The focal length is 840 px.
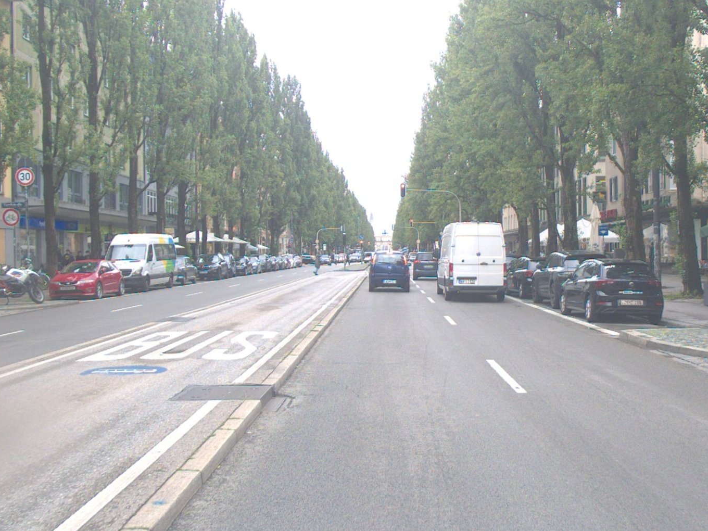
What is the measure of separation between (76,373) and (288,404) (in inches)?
122

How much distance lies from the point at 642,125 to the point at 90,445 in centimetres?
2522

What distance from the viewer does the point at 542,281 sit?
86.1 ft

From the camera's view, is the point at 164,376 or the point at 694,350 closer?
the point at 164,376

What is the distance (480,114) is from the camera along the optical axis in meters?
53.4

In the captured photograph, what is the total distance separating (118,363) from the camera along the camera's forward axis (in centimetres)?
1112

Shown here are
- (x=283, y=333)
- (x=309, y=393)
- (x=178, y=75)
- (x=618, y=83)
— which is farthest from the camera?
(x=178, y=75)

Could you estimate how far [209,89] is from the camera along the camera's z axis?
210 ft

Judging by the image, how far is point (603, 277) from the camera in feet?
62.2

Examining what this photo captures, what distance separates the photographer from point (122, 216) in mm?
65053

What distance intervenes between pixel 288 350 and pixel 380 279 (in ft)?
70.2

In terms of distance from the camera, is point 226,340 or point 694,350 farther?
point 226,340

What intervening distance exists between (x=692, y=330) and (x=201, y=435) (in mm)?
11823

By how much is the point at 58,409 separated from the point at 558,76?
99.3 ft

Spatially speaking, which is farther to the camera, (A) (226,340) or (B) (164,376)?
(A) (226,340)

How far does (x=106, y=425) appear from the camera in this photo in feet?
23.5

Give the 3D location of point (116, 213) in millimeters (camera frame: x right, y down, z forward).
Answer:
(-17601, -3677, 63742)

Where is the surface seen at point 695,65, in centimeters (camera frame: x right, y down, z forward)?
(926, -518, 2220)

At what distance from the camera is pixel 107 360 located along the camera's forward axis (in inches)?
454

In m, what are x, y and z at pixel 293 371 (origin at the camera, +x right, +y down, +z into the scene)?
(-0.76, 1.27, 10.68)

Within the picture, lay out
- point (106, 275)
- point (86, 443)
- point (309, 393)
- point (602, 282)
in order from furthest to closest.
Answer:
point (106, 275) → point (602, 282) → point (309, 393) → point (86, 443)

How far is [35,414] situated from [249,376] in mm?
2738

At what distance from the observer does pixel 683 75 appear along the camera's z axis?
888 inches
